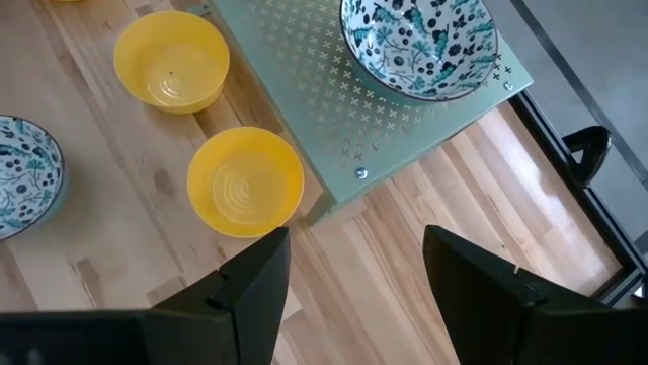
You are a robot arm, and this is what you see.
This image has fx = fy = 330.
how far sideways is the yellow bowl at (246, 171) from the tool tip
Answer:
Measured left/right from the fingertips, the yellow bowl at (246, 171) sits 11.0 centimeters left.
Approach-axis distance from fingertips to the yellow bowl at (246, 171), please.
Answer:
The along-axis distance from the fingertips to the yellow bowl at (246, 171) works out to 27.4 centimeters.
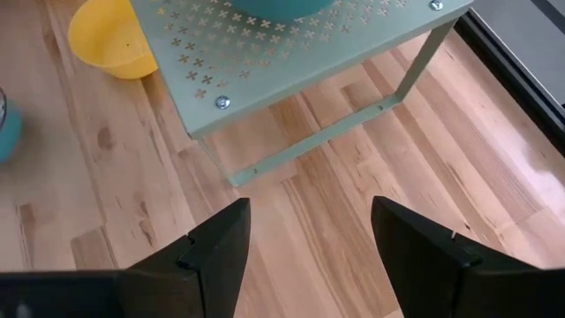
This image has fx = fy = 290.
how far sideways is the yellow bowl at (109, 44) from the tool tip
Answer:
Measured left/right from the fingertips, the yellow bowl sits 25.6 centimeters left.
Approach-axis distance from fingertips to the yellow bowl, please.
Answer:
The along-axis distance from the fingertips to the yellow bowl works out to 32.1 centimeters.
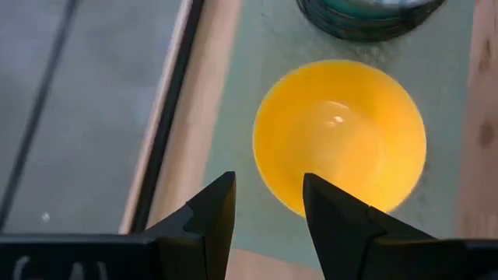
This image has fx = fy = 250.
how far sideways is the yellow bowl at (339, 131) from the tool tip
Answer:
Measured left/right from the fingertips, the yellow bowl sits 6.5 centimeters right.
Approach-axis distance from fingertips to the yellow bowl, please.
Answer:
The along-axis distance from the fingertips to the yellow bowl works out to 10.9 centimeters.
